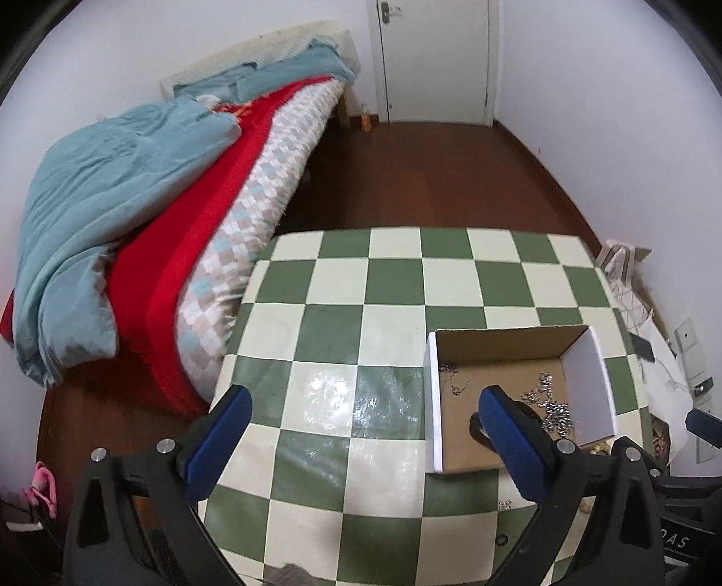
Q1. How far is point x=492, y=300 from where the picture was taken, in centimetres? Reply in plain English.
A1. Along the camera's viewing axis, point x=492, y=300 is 32.7 cm out.

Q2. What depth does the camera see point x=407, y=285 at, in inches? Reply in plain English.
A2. The distance between the lens and point x=407, y=285 is 14.0 in.

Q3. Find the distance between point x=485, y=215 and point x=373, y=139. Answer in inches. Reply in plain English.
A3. The direct distance between point x=485, y=215 and point x=373, y=139 works out to 40.6 in.

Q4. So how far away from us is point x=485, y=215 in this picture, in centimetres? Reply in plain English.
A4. The distance from the camera to point x=485, y=215 is 110.1 cm.

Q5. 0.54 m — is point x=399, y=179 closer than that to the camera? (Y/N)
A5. N

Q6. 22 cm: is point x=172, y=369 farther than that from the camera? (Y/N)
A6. Y

